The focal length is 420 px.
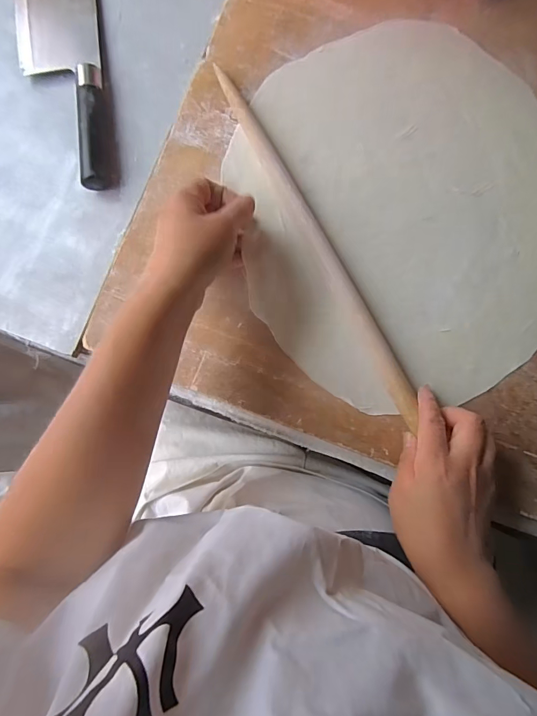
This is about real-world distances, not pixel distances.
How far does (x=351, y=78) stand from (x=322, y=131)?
60 millimetres

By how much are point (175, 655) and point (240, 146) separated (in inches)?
15.88

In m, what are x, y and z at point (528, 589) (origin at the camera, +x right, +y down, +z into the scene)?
(0.597, 0.531, 0.898)

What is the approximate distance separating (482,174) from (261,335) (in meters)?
0.254

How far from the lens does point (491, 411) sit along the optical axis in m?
0.359

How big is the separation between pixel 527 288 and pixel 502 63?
22.0 centimetres

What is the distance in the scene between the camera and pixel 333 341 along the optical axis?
1.229 ft

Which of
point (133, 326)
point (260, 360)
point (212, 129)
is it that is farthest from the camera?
point (212, 129)

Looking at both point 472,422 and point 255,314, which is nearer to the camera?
point 472,422

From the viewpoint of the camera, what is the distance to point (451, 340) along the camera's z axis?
374 mm

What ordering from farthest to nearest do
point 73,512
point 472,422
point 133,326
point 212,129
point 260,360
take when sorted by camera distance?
point 212,129
point 260,360
point 472,422
point 133,326
point 73,512

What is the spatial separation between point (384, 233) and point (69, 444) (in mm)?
310

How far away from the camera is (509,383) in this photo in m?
0.363

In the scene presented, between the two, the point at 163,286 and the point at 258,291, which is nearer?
the point at 163,286

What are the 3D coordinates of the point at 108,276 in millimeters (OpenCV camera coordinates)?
(-148, -74, 404)

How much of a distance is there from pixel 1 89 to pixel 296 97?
0.287 m

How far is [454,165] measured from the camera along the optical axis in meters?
0.396

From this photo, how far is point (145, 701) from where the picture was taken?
5.10 inches

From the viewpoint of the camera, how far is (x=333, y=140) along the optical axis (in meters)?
0.409

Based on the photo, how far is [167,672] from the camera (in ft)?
0.463

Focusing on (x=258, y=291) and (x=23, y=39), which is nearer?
(x=258, y=291)

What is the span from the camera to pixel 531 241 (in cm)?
38.1

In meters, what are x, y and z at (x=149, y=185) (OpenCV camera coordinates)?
(-0.111, -0.161, 0.417)
